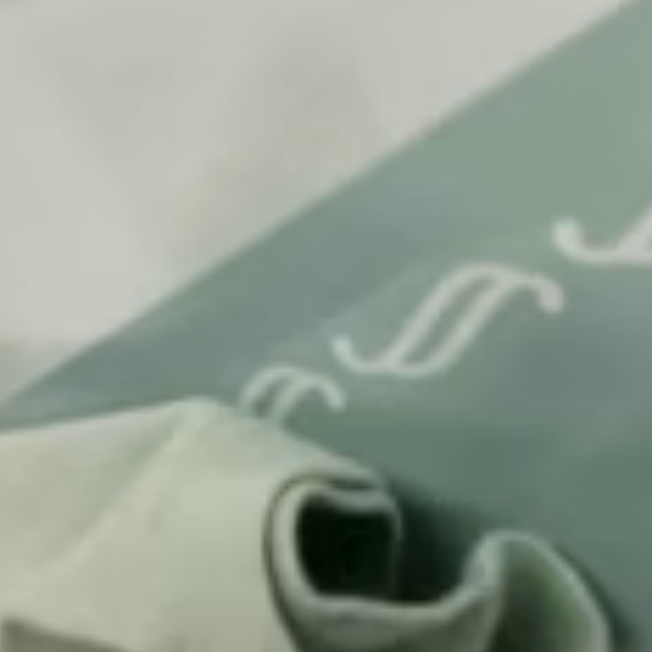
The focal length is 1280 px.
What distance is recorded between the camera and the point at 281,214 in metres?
0.16

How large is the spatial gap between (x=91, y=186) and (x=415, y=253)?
51 millimetres

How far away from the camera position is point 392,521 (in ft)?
0.52

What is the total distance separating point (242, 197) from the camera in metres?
0.16

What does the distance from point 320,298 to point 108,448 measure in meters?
0.04

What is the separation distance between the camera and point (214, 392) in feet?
0.57

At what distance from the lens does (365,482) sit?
0.16 meters

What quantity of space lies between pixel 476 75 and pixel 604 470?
4.6 cm

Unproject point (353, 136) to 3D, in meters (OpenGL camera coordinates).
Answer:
(0.003, 0.022, -0.150)

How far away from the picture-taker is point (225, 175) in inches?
6.38

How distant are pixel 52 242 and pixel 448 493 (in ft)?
0.23

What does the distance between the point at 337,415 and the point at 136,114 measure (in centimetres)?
4.6

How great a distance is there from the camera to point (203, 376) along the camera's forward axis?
175mm

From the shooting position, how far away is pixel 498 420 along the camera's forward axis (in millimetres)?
150

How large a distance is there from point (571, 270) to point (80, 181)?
0.07m

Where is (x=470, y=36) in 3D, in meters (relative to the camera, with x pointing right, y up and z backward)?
(0.015, 0.030, -0.137)

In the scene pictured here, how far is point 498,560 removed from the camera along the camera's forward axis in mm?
150

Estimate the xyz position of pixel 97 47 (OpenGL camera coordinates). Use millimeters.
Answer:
(-29, 35, -167)
